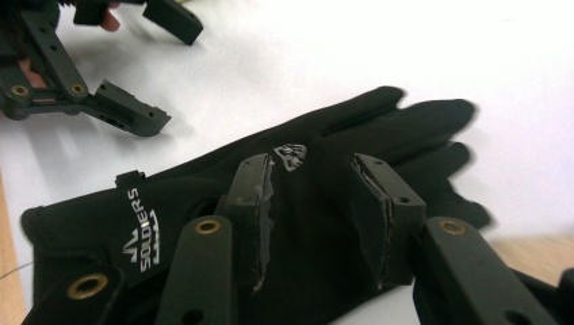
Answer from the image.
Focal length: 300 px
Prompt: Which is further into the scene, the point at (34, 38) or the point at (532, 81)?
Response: the point at (532, 81)

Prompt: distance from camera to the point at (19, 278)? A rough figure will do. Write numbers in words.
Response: one hundred forty-one millimetres

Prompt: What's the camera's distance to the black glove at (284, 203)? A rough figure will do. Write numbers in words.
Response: one hundred fifty-five millimetres

